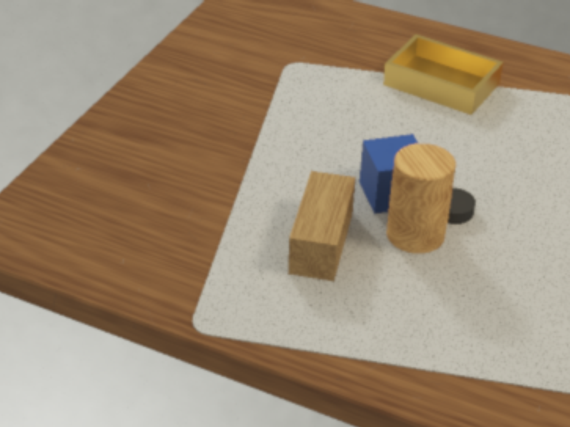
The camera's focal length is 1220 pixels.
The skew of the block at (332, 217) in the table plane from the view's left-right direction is 78 deg.
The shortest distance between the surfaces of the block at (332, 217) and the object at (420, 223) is 1.3 inches.
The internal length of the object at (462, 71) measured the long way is 3.4 inches.
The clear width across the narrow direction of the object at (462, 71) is 2.2 inches.
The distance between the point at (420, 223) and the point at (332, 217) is 2.8 inches.
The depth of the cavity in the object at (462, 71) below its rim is 0.8 inches.
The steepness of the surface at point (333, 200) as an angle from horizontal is 0 deg.
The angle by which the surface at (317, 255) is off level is 90 deg.
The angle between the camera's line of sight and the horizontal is 39 deg.
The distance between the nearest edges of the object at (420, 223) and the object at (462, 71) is 6.6 inches.
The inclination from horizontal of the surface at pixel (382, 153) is 0 deg.
